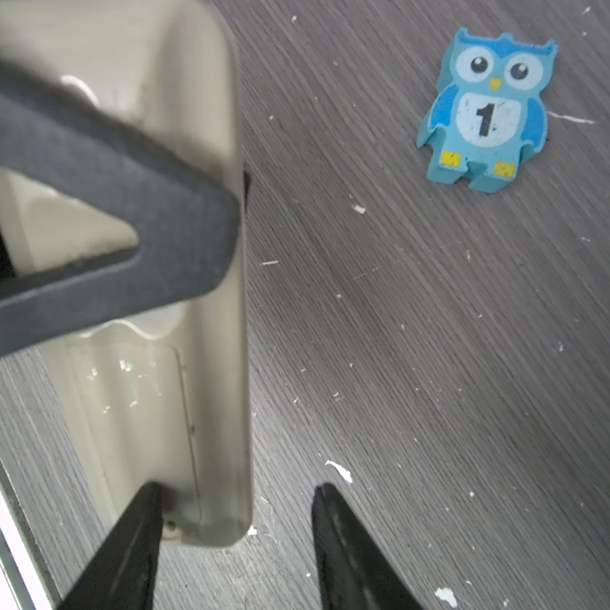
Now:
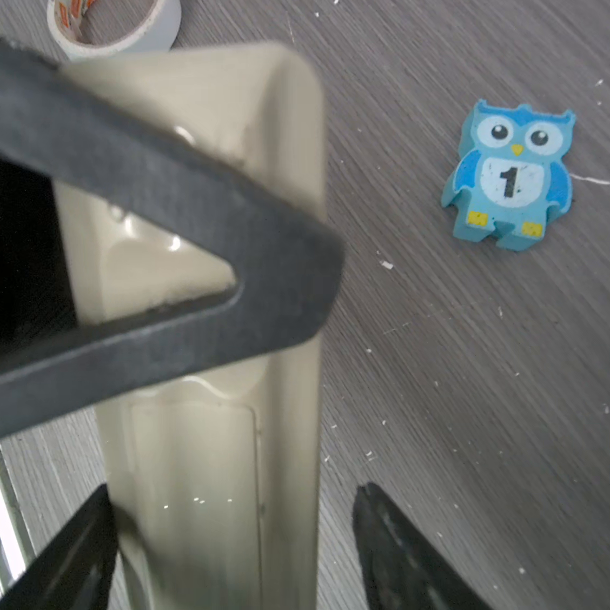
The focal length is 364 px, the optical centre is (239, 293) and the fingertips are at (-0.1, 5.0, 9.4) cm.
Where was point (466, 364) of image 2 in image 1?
[433, 307]
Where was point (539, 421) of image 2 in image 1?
[497, 360]
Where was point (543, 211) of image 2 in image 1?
[516, 150]
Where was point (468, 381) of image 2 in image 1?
[433, 323]
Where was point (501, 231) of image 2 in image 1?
[474, 172]
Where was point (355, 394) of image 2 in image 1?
[324, 338]
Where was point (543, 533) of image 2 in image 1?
[493, 461]
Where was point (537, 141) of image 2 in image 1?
[516, 75]
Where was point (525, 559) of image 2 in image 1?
[475, 484]
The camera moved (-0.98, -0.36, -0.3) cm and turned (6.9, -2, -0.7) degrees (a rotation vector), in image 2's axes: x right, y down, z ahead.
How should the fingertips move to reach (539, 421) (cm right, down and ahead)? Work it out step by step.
In image 1: (497, 360)
Lens distortion: small
With the camera's turn undone = (497, 360) rotated by (-6.9, 2, 0.7) degrees = (524, 412)
Shift in x = 524 - 539 = -15 px
Pixels from centre = 524 - 239 = 285 px
Depth = (focal length · move right - pixels from centre · move ahead) / shift = (364 · (-0.98) - 285 · (-0.3)) / (-15) = (-356.72 - (-85.5)) / (-15) = -271.22 / (-15) = 18.1 cm
Right of the camera ≈ 15.0 cm
Down from the camera ≈ 6.0 cm
Offset = (right, down, depth) - fingertips = (15.0, 6.0, 18.1) - (-0.1, 5.0, 9.4) = (15.1, 1.0, 8.7) cm
Between the fingers? no
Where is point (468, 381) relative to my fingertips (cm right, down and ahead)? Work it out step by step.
In image 1: (433, 323)
Lens distortion: small
With the camera's turn undone = (433, 323) rotated by (-6.9, 2, 0.7) degrees = (453, 371)
Shift in x = 453 - 468 = -15 px
Pixels from centre = 453 - 239 = 214 px
Depth = (focal length · move right - pixels from centre · move ahead) / shift = (364 · (-0.98) - 214 · (-0.3)) / (-15) = (-356.72 - (-64.2)) / (-15) = -292.52 / (-15) = 19.5 cm
Right of the camera ≈ 12.3 cm
Down from the camera ≈ 4.4 cm
Offset = (right, down, depth) - fingertips = (12.3, 4.4, 19.5) - (-0.1, 5.0, 9.4) = (12.4, -0.6, 10.1) cm
Between the fingers? no
